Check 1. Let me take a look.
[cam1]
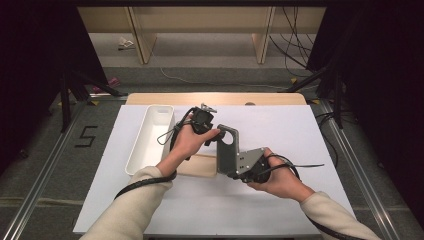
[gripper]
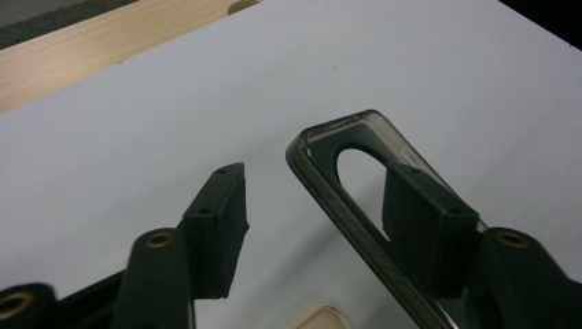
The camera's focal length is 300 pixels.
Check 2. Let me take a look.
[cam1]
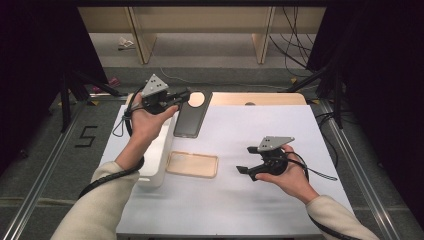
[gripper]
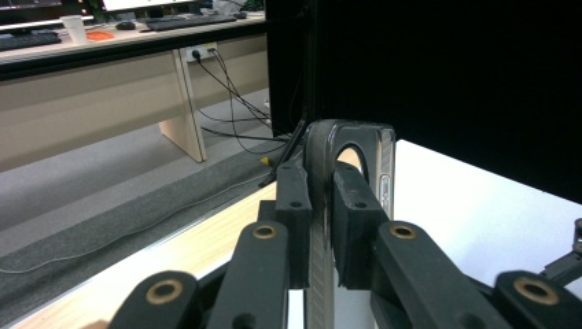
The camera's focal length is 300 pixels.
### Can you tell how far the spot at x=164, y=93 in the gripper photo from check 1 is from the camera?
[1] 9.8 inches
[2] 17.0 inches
1

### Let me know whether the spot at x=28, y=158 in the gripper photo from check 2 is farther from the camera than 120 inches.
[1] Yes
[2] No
2

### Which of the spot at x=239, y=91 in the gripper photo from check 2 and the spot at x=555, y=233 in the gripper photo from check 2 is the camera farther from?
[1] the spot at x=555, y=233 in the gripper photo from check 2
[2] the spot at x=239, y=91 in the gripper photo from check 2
2

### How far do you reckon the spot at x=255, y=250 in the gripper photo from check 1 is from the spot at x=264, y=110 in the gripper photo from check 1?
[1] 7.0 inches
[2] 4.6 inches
2

